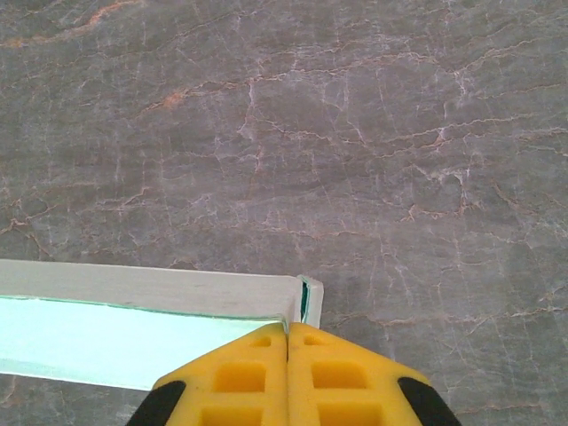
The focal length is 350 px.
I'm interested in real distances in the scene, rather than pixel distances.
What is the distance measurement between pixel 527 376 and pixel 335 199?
0.490 ft

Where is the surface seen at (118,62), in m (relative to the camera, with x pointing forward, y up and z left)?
(0.280, 0.120, 0.138)

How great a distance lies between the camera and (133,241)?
243mm

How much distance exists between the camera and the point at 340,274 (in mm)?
219

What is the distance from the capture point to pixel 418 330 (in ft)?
0.676

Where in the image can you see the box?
(133, 310)

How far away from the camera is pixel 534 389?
191 mm

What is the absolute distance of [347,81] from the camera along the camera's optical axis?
0.249 m

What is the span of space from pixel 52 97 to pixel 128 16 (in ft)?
0.301

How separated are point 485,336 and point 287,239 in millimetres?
131

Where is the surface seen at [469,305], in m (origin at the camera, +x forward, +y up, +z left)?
(0.205, -0.057, -0.108)

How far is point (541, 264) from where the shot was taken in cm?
20.5

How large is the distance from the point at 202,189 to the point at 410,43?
0.182 metres

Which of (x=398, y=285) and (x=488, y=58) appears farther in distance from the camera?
(x=488, y=58)

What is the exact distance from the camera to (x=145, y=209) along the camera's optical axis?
24.8cm

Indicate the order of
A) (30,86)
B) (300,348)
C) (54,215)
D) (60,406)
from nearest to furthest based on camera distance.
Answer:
1. (300,348)
2. (60,406)
3. (54,215)
4. (30,86)

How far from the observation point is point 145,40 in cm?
28.1

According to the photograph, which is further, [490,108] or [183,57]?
[183,57]
